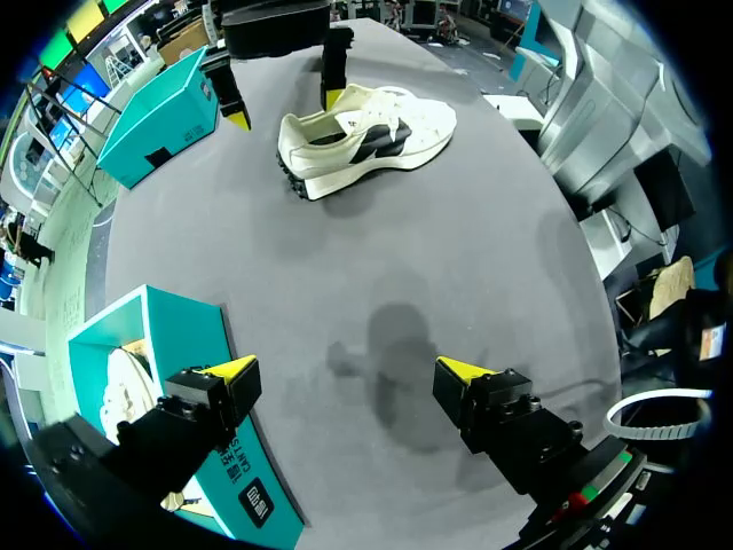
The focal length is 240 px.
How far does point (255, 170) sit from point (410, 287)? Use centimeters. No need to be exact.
around 31 cm
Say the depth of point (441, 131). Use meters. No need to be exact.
around 0.31 m
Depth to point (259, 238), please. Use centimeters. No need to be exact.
around 32 cm
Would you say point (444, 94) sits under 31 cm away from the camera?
no
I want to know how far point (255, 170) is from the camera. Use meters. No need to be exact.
around 0.36 m
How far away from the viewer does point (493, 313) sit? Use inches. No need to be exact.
around 11 in
